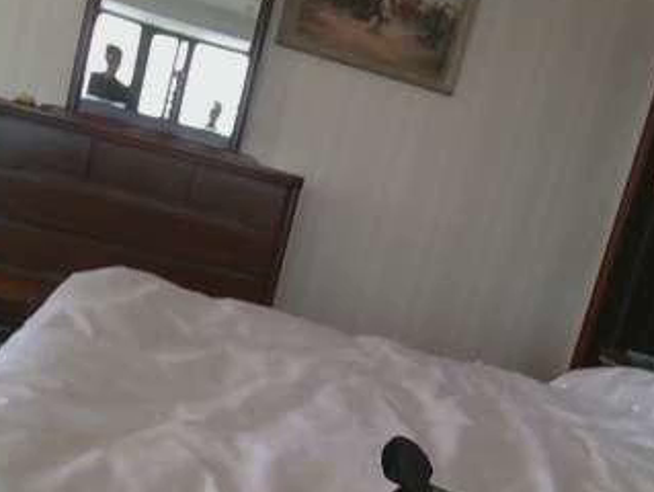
<question>Tell me how far it is between the point at x=589, y=380 and the point at x=259, y=130. Answer in meters.</question>
<answer>Roughly 2.1 meters</answer>
<question>What distance is the point at x=230, y=329 from the camera at (meters)?</question>
<answer>Roughly 1.4 meters</answer>
<question>Between the point at x=126, y=326 and the point at x=589, y=380, what's closest to the camera?</question>
<answer>The point at x=126, y=326</answer>
